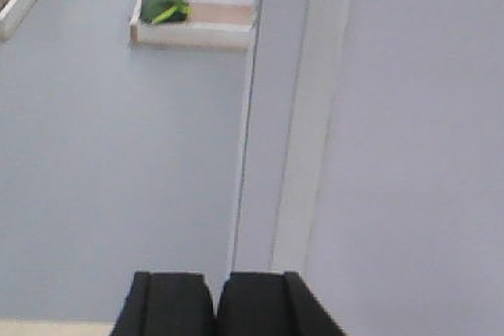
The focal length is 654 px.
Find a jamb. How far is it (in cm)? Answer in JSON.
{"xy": [303, 61], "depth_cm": 48.2}
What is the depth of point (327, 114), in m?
0.507
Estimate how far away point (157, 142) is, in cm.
212.0
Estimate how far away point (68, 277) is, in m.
1.564
